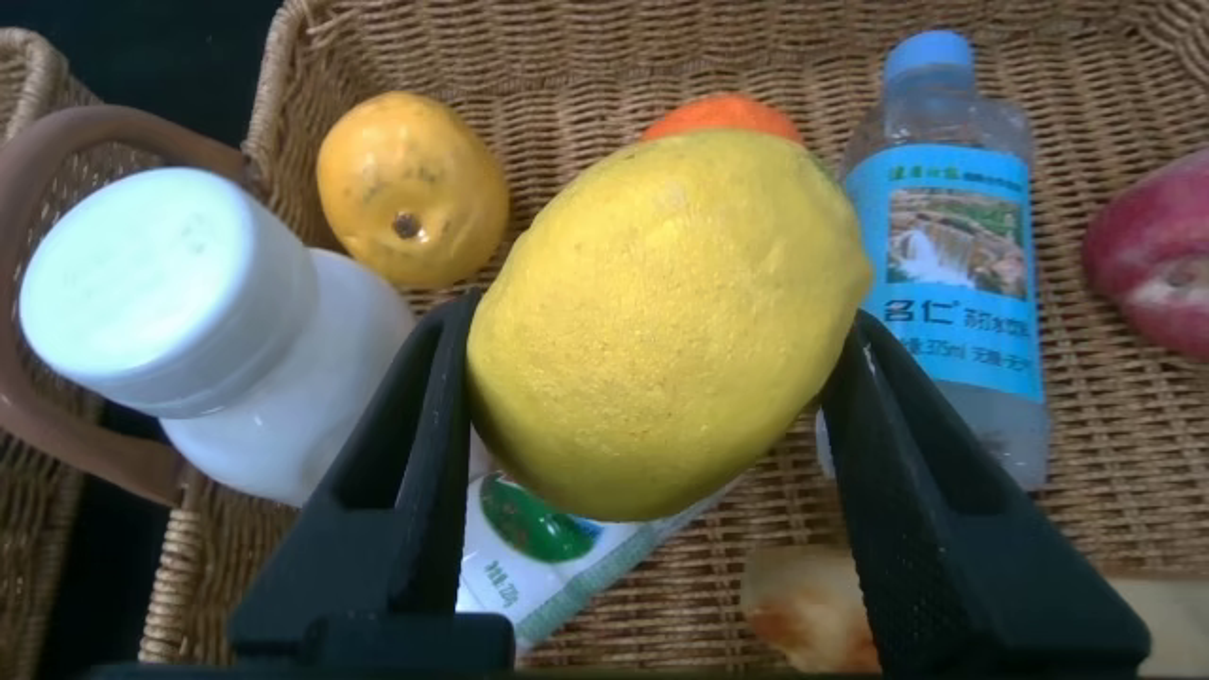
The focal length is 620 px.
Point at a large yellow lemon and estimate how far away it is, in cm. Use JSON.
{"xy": [660, 323], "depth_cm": 9.7}
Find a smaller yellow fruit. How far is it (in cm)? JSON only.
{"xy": [410, 186], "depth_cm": 21.4}
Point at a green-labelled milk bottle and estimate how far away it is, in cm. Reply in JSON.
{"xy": [548, 548], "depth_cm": 17.2}
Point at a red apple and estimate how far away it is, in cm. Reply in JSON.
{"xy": [1153, 255], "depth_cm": 20.2}
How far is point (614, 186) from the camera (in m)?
0.103
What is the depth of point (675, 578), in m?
0.212
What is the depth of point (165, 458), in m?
0.170
